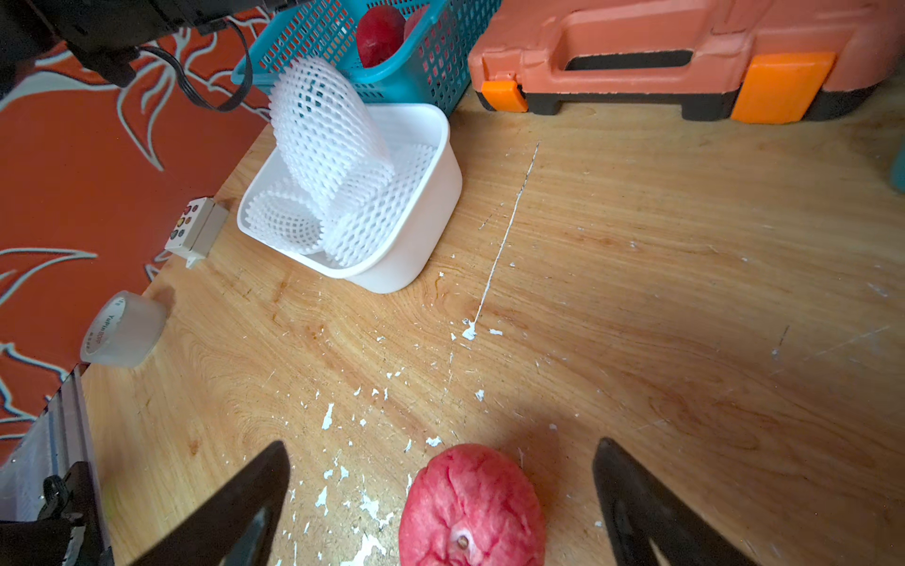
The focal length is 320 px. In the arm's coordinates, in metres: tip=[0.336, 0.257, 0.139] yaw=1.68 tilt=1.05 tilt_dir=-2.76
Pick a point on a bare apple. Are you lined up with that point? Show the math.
Bare apple: pixel (471, 507)
Going straight down, the gripper lands at: (510, 464)
Gap right in the picture ≈ -0.016 m
Gap up in the picture ≈ -0.015 m
Picture right, in the arm's axes = (cos(yaw), sin(yaw)) = (cos(1.68), sin(1.68)) = (-0.109, 0.994)
Picture up, in the arm's axes = (-sin(yaw), cos(yaw)) = (-0.994, -0.109)
Move = gap right × picture right + gap up × picture up = -0.016 × (-0.109, 0.994) + (-0.015) × (-0.994, -0.109) = (0.017, -0.014) m
Target = tip + move = (0.336, 0.257) + (0.017, -0.014) = (0.353, 0.243) m
Distance to move = √(0.017² + (-0.014)²) = 0.022 m
Lined up (within 0.02 m)? 0.022 ≥ 0.02, so no
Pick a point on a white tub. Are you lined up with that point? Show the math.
White tub: pixel (431, 206)
Going straight down, the gripper lands at: (510, 464)
Gap right in the picture ≈ -0.049 m
Gap up in the picture ≈ 0.174 m
Picture right, in the arm's axes = (cos(yaw), sin(yaw)) = (cos(1.68), sin(1.68)) = (-0.109, 0.994)
Picture up, in the arm's axes = (-sin(yaw), cos(yaw)) = (-0.994, -0.109)
Move = gap right × picture right + gap up × picture up = -0.049 × (-0.109, 0.994) + 0.174 × (-0.994, -0.109) = (-0.168, -0.068) m
Target = tip + move = (0.336, 0.257) + (-0.168, -0.068) = (0.168, 0.189) m
Distance to move = √((-0.168)² + (-0.068)²) = 0.181 m
Lined up (within 0.02 m)? 0.181 ≥ 0.02, so no
